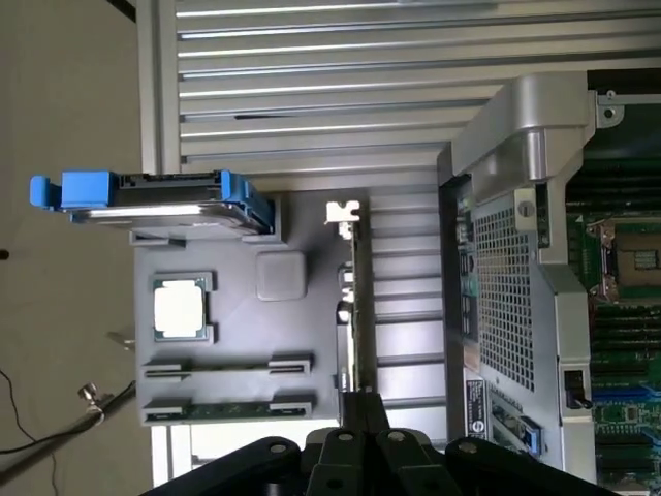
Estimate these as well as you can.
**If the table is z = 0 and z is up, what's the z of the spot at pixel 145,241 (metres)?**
0.043 m

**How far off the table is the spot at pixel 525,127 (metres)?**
0.162 m

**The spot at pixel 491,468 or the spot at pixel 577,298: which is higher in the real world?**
the spot at pixel 491,468

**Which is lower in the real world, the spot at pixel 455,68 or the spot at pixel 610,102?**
the spot at pixel 455,68

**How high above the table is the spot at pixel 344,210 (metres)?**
0.130 m

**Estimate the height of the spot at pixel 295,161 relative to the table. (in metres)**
0.000 m

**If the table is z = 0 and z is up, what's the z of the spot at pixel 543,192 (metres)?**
0.148 m

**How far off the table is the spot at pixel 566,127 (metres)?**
0.164 m

